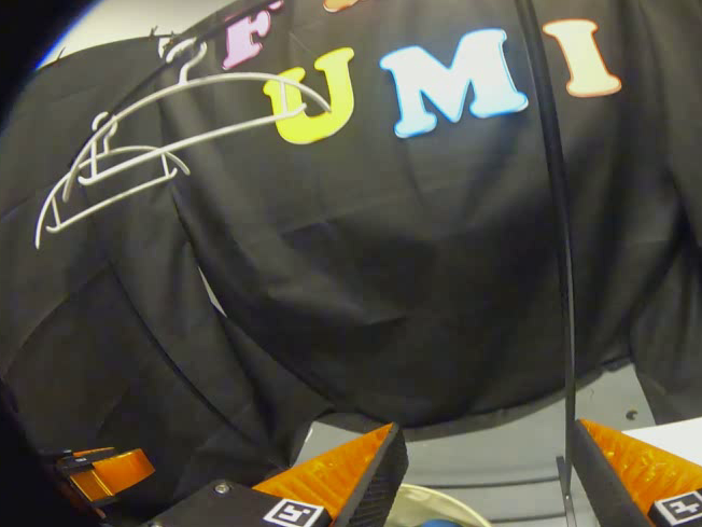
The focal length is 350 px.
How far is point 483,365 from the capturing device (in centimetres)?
104.5

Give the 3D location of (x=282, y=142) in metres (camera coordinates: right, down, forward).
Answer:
(-0.250, -0.426, 1.050)

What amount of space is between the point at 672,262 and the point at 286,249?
1.254 metres

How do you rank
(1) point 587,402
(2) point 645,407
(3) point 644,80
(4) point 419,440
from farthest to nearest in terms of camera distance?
(4) point 419,440, (1) point 587,402, (2) point 645,407, (3) point 644,80

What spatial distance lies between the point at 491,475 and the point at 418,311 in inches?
27.72

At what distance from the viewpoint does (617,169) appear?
0.680m

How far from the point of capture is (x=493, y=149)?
789 mm

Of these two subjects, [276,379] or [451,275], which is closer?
[451,275]

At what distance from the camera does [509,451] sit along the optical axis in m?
0.961

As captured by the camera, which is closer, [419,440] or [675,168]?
[675,168]

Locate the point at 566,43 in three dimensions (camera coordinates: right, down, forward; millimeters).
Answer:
(484, -688, 609)

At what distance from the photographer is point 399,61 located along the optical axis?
2.699 feet

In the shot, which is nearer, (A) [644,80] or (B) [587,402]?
(A) [644,80]

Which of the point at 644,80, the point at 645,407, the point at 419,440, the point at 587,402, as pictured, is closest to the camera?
the point at 644,80

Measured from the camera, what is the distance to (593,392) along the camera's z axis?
964 mm

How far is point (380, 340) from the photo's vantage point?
1.102m

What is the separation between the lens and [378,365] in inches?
45.68

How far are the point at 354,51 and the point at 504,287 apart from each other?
3.052ft

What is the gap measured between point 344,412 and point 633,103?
5.600 feet

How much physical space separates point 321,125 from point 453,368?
977 millimetres

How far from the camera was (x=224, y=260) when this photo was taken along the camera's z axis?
1.282 metres

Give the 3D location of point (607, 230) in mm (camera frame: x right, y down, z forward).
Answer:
(691, -115, 749)

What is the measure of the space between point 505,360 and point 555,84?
981 millimetres
